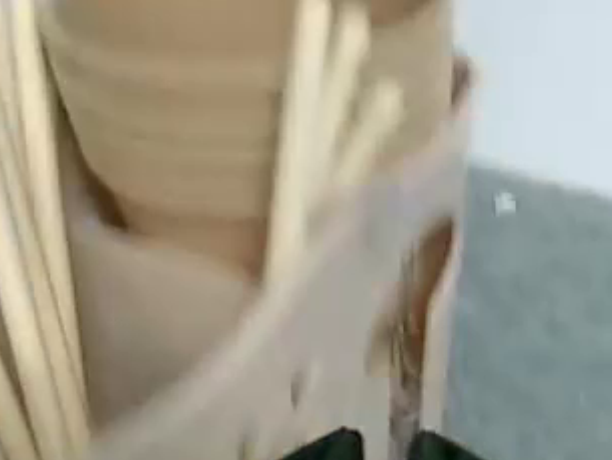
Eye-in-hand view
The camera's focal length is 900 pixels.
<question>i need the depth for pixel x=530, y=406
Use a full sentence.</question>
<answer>Seen from the camera, pixel x=530, y=406 lies at a depth of 31.1 cm.</answer>
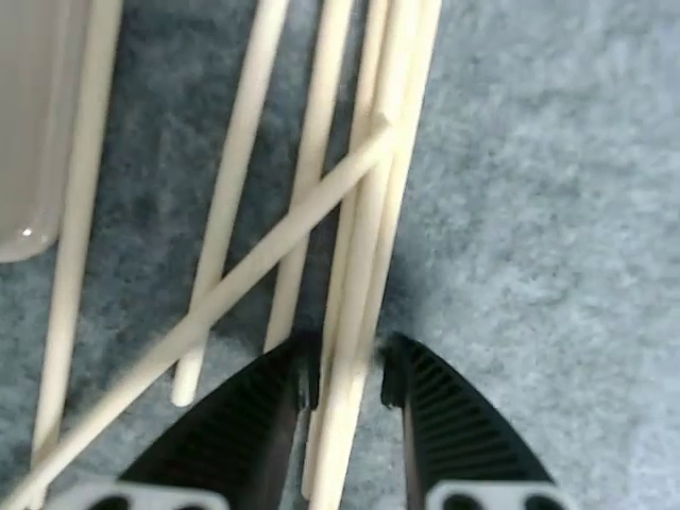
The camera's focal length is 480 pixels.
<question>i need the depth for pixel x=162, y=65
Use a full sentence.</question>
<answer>Seen from the camera, pixel x=162, y=65 lies at a depth of 11.0 cm.</answer>
